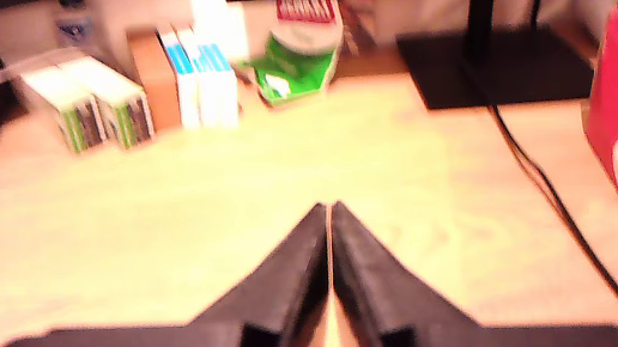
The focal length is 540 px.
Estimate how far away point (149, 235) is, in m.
0.392
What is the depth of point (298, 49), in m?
0.609
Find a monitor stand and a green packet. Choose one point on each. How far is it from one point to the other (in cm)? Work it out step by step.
Monitor stand: at (523, 66), depth ≈ 58.3 cm
Green packet: at (295, 68), depth ≈ 60.0 cm
Gap across the image ≈ 24.6 cm
Depth gap = 60.0 − 58.3 = 1.7 cm
Straight-line distance = √(gap across the image² + depth gap²) = √(24.6² + 1.7²) = 24.7 cm
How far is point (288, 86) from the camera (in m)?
0.567
